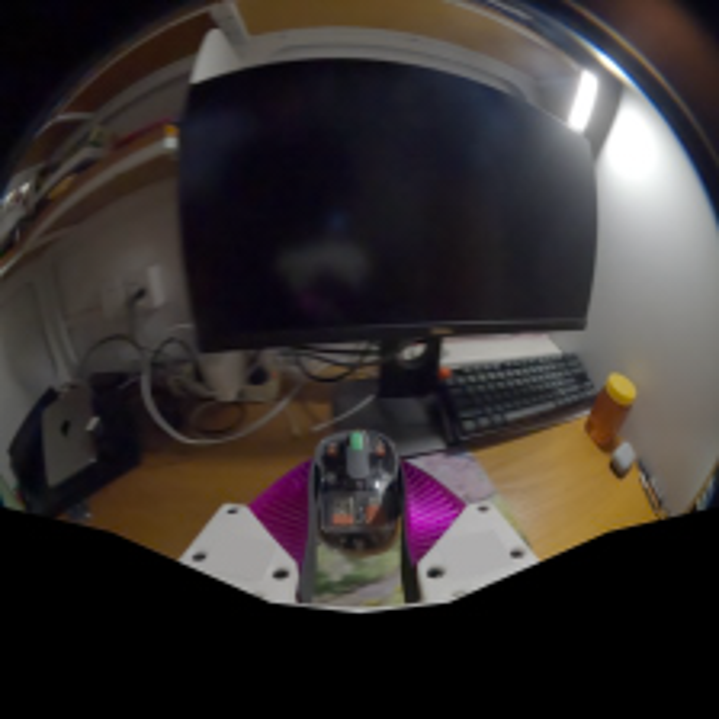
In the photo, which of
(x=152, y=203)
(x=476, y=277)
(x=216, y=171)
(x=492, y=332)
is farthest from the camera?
(x=152, y=203)

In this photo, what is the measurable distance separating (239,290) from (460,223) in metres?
0.237

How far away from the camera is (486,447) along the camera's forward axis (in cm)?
39.1

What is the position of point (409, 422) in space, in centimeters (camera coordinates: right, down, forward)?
(7.8, 10.0, 43.2)

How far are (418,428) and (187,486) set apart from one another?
0.363m

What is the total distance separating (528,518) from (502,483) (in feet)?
0.232

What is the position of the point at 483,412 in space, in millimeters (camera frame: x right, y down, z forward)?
(182, 80, 384)

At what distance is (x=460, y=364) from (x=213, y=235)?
43.5cm

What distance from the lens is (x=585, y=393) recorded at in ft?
1.366

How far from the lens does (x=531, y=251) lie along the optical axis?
27.9 cm

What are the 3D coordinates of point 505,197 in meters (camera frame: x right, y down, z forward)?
(0.163, -0.180, 0.244)

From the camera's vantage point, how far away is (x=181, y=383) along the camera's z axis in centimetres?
48.1

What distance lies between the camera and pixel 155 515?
0.260 meters

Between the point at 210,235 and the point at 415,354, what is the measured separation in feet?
1.310

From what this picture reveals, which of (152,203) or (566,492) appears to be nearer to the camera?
(566,492)

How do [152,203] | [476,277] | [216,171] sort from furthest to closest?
1. [152,203]
2. [476,277]
3. [216,171]

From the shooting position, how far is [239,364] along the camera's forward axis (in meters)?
0.467

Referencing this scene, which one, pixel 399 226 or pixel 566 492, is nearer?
pixel 399 226

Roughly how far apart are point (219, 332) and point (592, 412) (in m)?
0.607

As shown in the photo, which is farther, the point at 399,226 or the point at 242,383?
the point at 242,383

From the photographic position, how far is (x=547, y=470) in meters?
0.337

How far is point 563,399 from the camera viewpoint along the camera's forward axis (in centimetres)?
40.3

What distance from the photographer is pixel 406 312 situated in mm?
294
